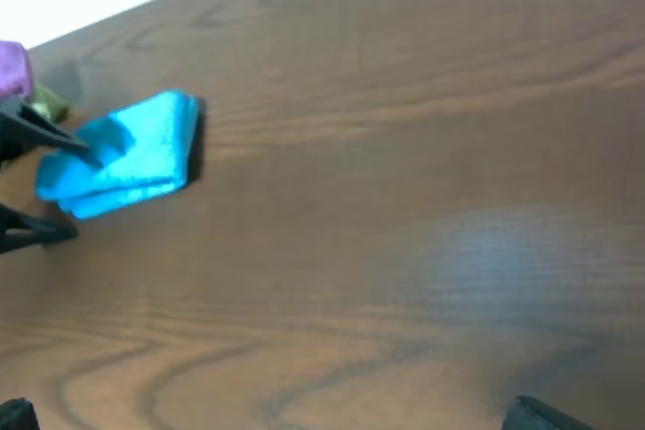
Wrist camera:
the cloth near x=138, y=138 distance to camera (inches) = 18
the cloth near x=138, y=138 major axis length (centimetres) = 17
